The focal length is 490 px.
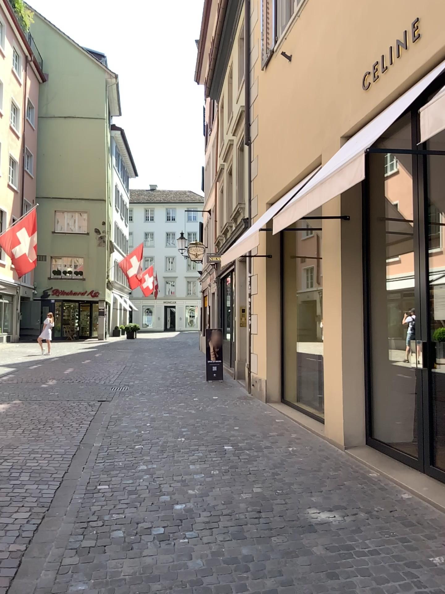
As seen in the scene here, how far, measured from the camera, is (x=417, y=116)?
2760mm

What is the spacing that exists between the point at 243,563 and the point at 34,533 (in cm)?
151

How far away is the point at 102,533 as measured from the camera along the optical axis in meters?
3.44

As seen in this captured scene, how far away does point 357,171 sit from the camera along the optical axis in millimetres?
3688

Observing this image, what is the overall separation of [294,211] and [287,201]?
0.71ft

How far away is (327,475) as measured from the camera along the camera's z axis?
14.7 feet

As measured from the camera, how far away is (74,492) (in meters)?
4.20

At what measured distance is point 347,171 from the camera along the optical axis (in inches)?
145

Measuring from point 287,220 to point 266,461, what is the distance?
2.37 m

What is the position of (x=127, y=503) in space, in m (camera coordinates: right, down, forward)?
(-0.76, 1.66, 3.94)

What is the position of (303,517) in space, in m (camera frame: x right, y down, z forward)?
(0.58, 1.62, 3.61)

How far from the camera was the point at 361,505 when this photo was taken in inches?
150

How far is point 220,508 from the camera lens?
12.5 ft

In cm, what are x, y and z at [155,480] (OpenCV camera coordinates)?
(-61, 166, 445)

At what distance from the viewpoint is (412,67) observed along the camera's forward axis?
4.18m
